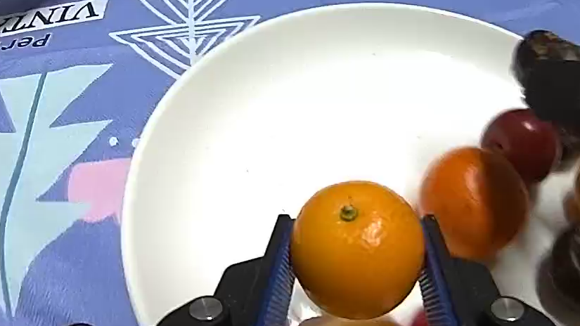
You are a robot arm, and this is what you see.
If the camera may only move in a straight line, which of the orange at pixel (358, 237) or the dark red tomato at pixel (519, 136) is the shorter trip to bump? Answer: The orange
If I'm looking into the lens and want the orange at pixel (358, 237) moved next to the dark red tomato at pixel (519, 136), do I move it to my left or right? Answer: Left
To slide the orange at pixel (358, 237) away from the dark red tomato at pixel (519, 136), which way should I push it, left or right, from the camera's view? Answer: Left
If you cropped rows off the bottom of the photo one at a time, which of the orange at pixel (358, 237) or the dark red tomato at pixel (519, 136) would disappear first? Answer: The orange
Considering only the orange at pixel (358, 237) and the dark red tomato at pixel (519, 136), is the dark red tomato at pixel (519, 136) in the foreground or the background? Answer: The background
